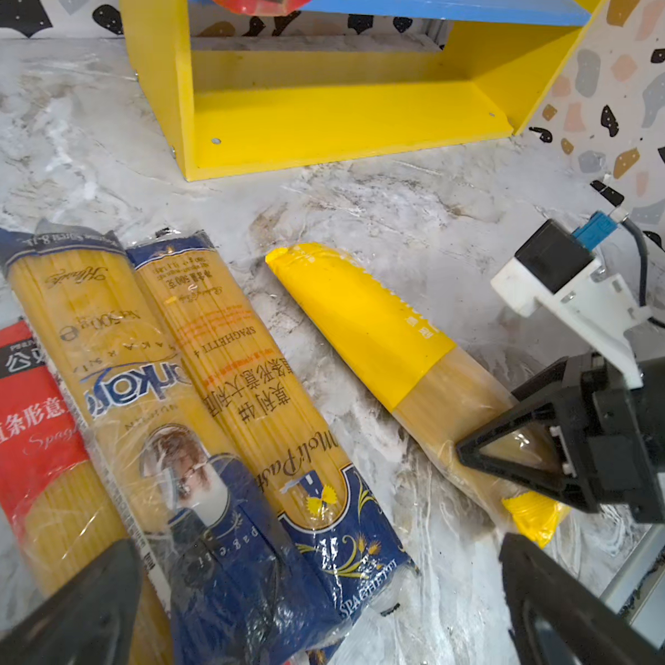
1. Left or right of the claw is the red pack seen at 29,439?
(a) left
(b) right
(a) left
2. How much more must the gripper move forward for its fingers to be level with the red pack seen at 29,439?
(a) 4.5 centimeters
(b) 47.2 centimeters
(c) 21.5 centimeters
(d) 9.8 centimeters
(d) 9.8 centimeters
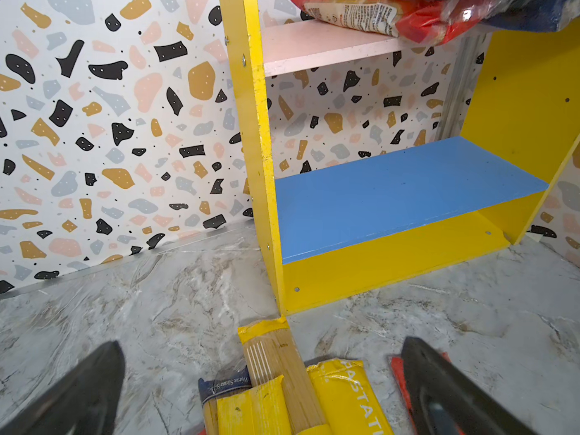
3. Left or right of the claw is the blue board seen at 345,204?
(a) left
(b) right
(b) right
4. How much more must the gripper move forward for its fingers to be level with the yellow pack seen at 351,406?
(a) 59.7 centimeters
(b) 15.7 centimeters
(c) 116.5 centimeters
(d) 30.6 centimeters
(b) 15.7 centimeters
